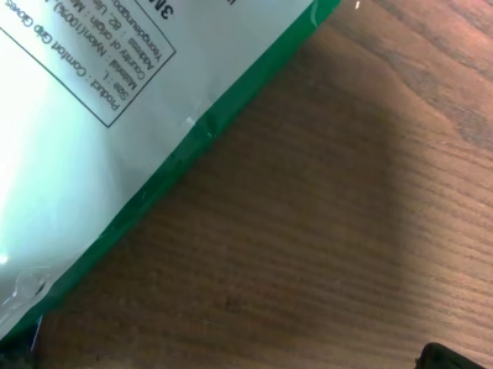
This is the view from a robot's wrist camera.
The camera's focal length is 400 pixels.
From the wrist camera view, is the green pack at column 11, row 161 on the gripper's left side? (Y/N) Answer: Y
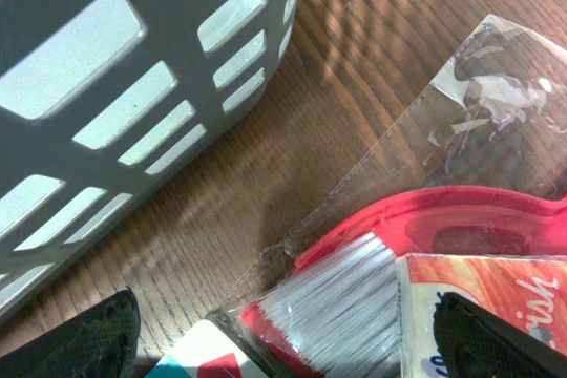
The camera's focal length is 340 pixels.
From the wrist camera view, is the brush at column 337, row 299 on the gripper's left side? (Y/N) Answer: N
